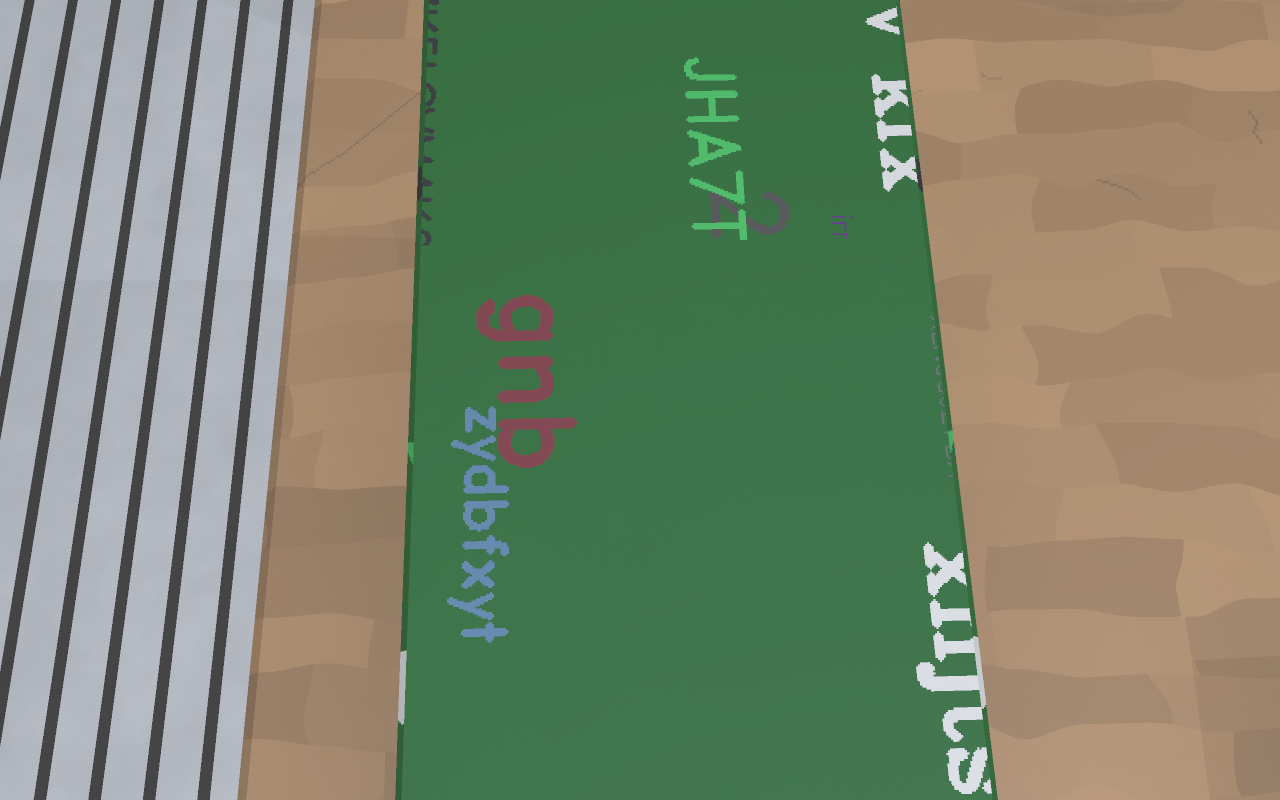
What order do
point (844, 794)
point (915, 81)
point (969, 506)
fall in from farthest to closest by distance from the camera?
1. point (915, 81)
2. point (969, 506)
3. point (844, 794)

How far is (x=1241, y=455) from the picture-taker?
24.8cm

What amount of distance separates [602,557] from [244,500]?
2.778ft

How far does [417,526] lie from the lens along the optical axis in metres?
0.16

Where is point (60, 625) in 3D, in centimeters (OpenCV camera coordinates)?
(-39.1, 15.2, 92.2)

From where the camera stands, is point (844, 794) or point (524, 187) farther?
point (524, 187)

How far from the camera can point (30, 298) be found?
1012 millimetres

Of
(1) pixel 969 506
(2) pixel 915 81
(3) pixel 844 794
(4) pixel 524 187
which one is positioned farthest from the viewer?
(2) pixel 915 81

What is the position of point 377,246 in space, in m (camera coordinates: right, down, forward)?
(-0.050, -0.029, 0.261)

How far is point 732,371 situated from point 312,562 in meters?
0.10

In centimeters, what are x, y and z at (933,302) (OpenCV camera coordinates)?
(3.7, -1.2, 17.0)

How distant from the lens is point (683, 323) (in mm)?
168

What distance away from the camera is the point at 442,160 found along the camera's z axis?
0.18 meters

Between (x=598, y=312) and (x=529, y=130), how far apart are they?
28mm

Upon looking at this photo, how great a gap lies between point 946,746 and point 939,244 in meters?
0.13

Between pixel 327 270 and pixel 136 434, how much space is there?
77.7cm

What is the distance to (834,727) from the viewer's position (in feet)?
0.49

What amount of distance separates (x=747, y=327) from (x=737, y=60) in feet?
0.13

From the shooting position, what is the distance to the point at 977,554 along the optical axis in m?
0.24

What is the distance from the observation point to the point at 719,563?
15.7cm

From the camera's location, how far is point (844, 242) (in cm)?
17.3

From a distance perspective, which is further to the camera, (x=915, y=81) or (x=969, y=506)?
(x=915, y=81)
